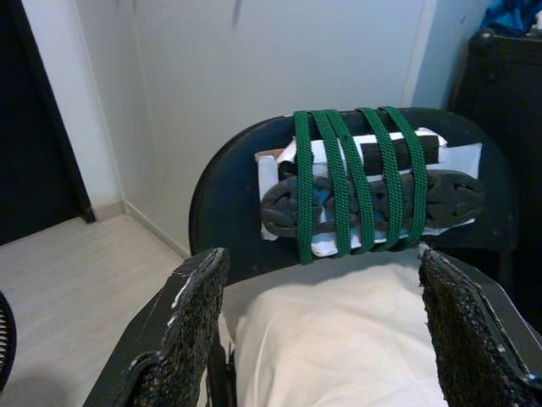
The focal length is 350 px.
Looking at point (397, 61) and point (415, 160), what sits nearer the lens is point (415, 160).
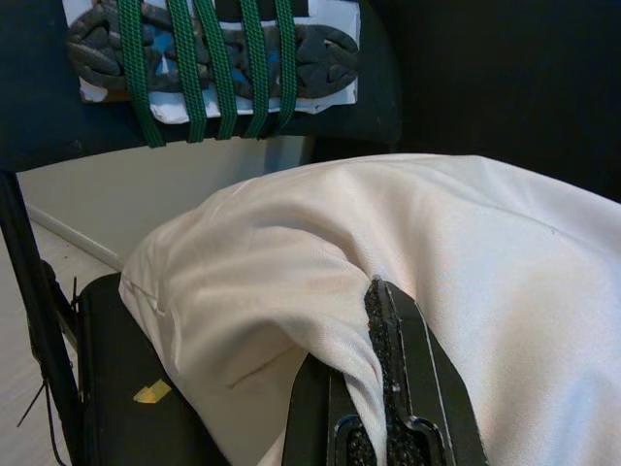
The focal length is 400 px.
Looking at point (47, 55) and point (459, 238), what sits nearer the lens is point (459, 238).
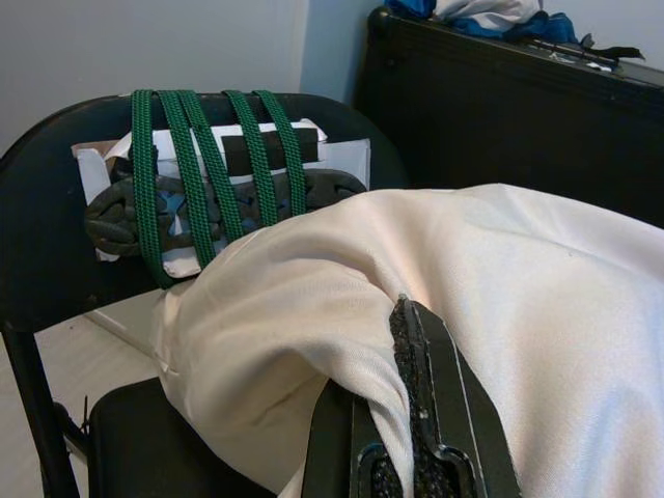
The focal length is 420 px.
Looking at point (206, 312) and point (416, 236), what sits nearer the lens is point (416, 236).
